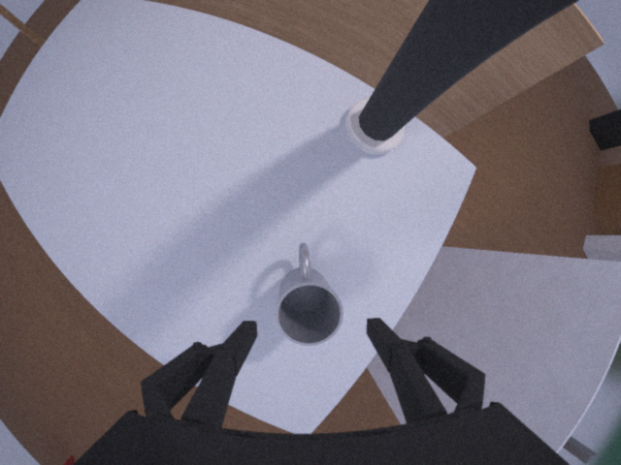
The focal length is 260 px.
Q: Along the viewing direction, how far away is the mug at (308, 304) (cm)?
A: 35.0 cm
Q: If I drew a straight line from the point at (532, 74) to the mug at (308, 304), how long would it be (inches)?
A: 22.3 in
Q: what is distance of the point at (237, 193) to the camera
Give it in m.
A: 0.347 m
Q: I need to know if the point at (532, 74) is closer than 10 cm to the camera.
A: No
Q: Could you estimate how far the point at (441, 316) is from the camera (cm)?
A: 73.0 cm
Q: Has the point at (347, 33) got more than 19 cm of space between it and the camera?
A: Yes
